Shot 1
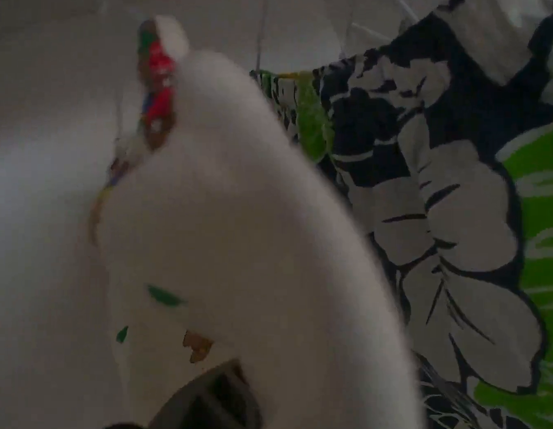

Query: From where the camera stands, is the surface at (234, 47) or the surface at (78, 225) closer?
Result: the surface at (78, 225)
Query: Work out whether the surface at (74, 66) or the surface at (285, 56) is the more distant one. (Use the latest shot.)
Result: the surface at (285, 56)
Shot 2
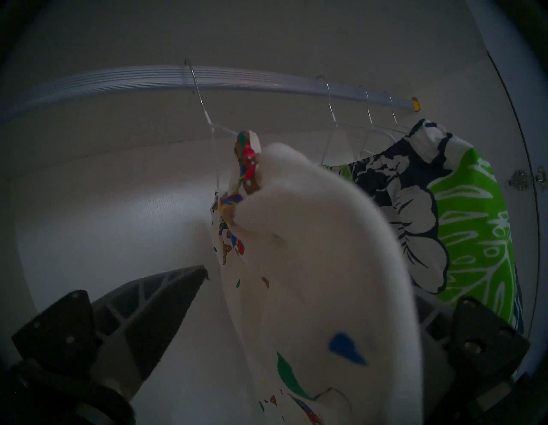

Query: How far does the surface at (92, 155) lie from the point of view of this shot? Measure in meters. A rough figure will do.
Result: approx. 0.34 m
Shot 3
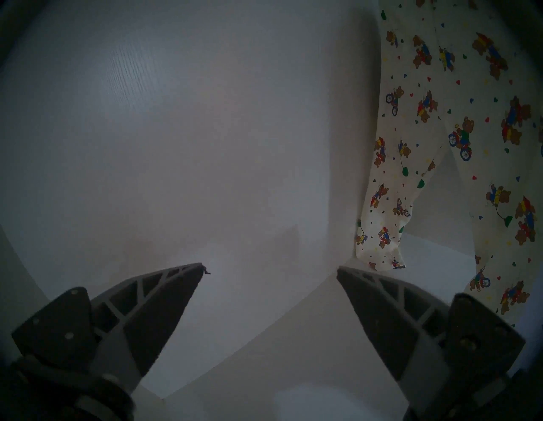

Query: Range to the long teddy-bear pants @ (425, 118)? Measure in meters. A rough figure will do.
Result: approx. 0.39 m
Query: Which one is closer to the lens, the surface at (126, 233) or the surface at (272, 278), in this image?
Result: the surface at (126, 233)
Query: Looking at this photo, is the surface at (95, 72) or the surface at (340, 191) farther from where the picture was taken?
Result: the surface at (340, 191)
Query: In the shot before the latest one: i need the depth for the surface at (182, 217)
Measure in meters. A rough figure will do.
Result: approx. 0.44 m
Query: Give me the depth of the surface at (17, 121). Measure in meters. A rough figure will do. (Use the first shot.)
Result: approx. 0.39 m
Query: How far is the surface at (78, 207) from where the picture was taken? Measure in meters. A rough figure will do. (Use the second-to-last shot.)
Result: approx. 0.33 m
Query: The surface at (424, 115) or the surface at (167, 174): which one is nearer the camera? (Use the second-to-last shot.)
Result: the surface at (167, 174)
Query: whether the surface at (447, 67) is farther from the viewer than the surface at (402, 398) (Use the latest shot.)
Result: no
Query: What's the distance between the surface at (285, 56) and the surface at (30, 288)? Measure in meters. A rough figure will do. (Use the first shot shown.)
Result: approx. 0.49 m
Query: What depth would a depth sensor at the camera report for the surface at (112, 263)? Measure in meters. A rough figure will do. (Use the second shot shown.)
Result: approx. 0.36 m
